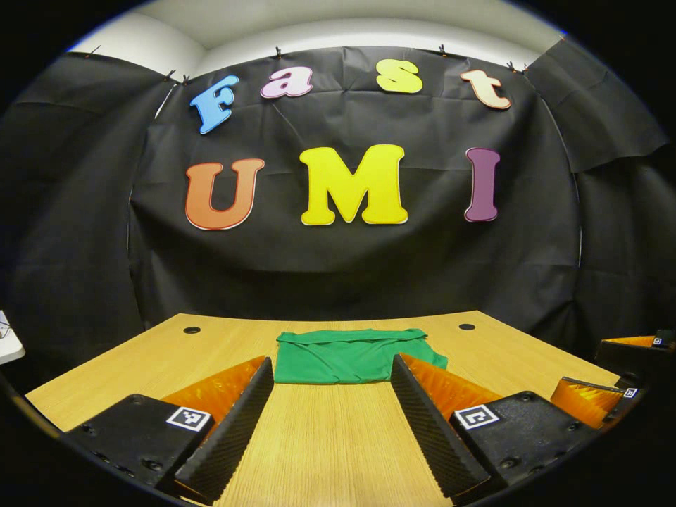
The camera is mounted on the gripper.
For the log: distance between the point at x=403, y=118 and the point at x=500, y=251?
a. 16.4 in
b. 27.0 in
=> b. 27.0 in
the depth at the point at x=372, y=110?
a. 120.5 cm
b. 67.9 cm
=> b. 67.9 cm
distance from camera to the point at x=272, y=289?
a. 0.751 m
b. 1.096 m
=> a. 0.751 m
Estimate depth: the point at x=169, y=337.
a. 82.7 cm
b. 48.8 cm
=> b. 48.8 cm
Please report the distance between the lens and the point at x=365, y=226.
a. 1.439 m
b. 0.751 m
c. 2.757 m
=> b. 0.751 m
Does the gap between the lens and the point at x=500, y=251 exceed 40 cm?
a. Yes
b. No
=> a. Yes
